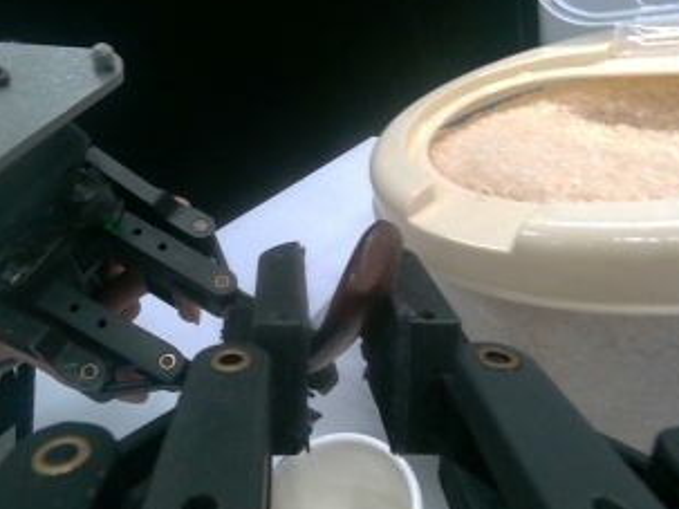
Please compare the surface at (507, 303) and the surface at (263, 245) and say which is nearer to the camera. Answer: surface at (507, 303)
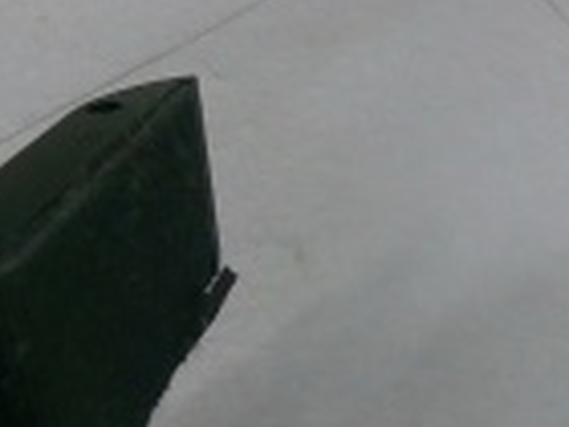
Please compare the surface at (241, 335) and the surface at (152, 274) and say which is nearer to the camera. Answer: surface at (152, 274)
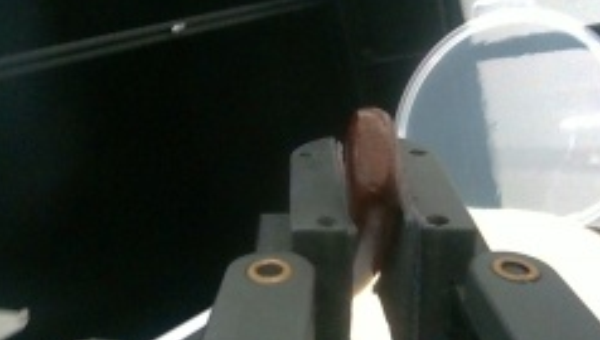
Please compare the surface at (497, 54) and the surface at (160, 311) and say which is nearer to the camera. Answer: surface at (497, 54)
